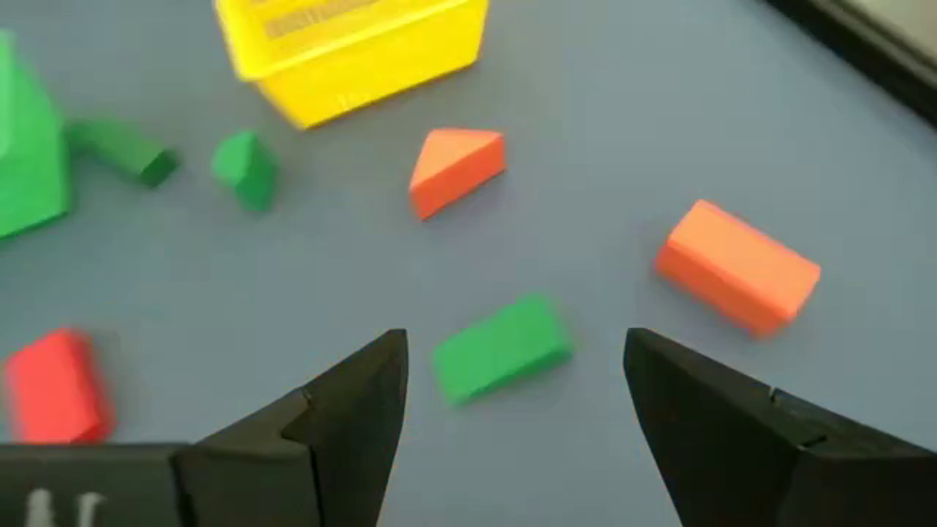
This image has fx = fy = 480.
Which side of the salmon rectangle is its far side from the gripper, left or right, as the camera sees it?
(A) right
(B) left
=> A
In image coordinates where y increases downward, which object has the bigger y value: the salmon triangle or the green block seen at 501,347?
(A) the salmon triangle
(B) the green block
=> B
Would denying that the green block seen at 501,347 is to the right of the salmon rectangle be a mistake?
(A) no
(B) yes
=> A
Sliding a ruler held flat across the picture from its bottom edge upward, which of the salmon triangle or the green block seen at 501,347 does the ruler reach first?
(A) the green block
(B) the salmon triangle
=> A
